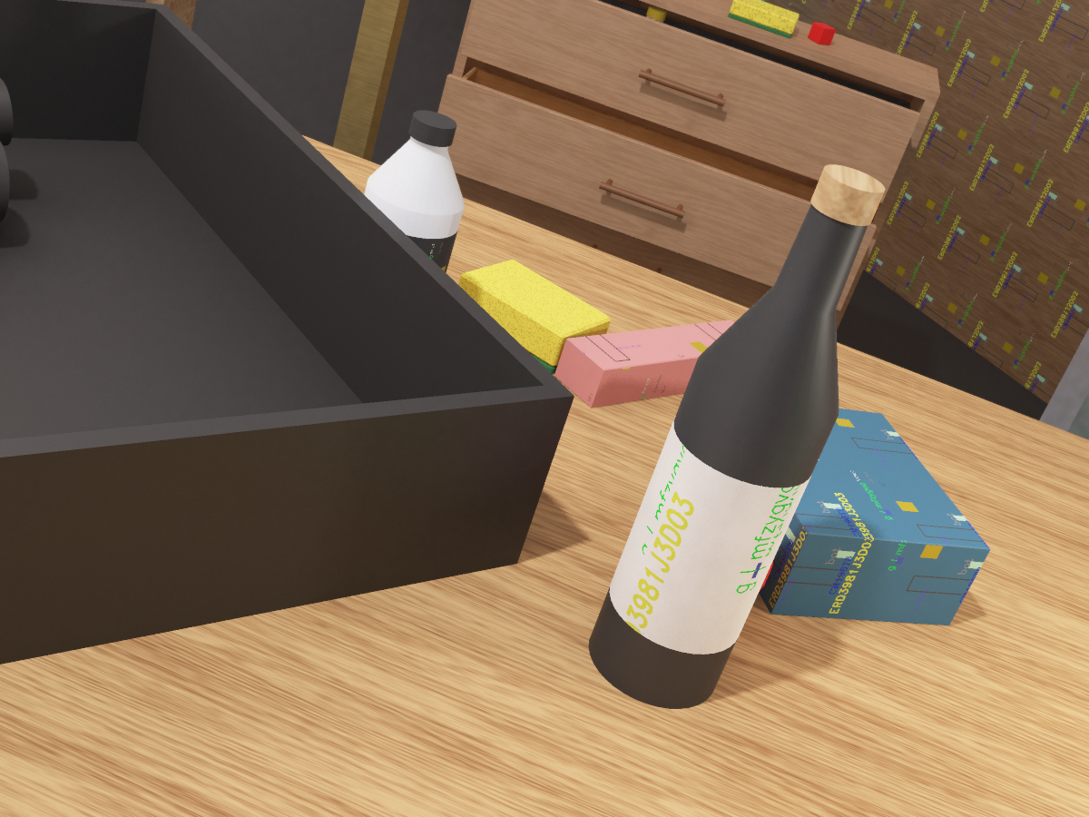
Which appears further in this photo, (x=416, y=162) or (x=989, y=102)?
(x=989, y=102)

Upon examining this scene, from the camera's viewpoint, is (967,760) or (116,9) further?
(116,9)

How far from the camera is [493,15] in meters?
2.143

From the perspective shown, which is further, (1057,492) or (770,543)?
(1057,492)

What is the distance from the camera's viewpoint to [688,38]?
2.095m

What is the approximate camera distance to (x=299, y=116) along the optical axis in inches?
144.45

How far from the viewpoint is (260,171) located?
103.3cm

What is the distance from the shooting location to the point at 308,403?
92.7 centimetres

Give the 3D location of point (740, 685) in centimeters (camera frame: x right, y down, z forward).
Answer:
(11.2, 15.8, 80.6)

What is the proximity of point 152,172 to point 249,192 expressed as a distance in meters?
0.156

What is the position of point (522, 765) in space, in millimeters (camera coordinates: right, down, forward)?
(-11, 177, 701)

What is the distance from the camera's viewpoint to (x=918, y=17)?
3.690 meters

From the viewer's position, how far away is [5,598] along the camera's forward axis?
641mm

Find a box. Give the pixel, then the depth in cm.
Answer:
(873, 536), 86.3 cm

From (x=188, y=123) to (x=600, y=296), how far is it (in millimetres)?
367

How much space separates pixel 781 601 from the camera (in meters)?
0.871

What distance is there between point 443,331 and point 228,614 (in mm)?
227

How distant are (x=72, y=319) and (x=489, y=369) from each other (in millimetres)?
301
